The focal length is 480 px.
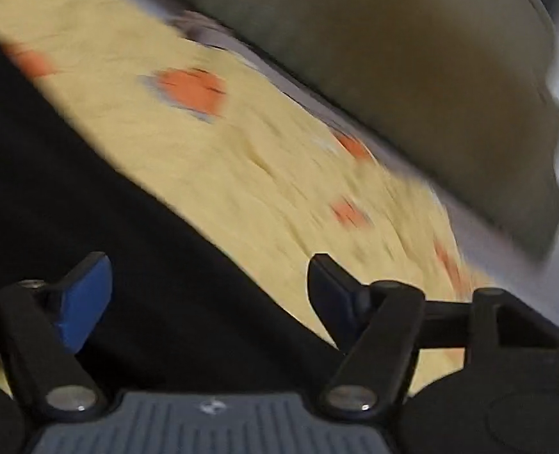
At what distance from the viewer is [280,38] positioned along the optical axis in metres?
1.354

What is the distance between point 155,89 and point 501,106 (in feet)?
5.035

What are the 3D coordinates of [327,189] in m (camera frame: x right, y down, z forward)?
(0.058, -0.044, 0.571)

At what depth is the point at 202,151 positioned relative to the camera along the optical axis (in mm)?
420

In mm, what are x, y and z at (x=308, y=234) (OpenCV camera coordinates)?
(27, 7, 436)

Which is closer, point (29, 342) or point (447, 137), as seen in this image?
point (29, 342)

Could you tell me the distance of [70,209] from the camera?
0.234 metres

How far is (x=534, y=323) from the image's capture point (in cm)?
8.2

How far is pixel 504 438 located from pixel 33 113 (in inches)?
11.63

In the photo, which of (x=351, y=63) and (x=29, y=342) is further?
(x=351, y=63)

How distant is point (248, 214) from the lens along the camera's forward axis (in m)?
0.390

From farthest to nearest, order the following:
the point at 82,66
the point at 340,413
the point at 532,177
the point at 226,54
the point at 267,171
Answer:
the point at 532,177 → the point at 226,54 → the point at 267,171 → the point at 82,66 → the point at 340,413

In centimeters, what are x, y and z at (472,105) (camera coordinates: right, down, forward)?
(71.2, -41.7, 157.9)

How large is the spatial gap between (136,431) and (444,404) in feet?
0.132

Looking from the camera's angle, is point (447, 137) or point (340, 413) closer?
point (340, 413)

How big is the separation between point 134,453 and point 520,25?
1812mm

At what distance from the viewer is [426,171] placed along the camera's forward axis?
170.3 centimetres

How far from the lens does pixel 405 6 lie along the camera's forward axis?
1342mm

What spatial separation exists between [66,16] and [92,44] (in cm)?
5.8

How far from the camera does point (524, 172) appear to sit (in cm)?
180.6

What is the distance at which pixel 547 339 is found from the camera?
7.7 cm

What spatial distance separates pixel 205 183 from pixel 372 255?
0.208 metres

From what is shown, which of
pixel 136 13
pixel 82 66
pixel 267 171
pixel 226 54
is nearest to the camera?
pixel 82 66
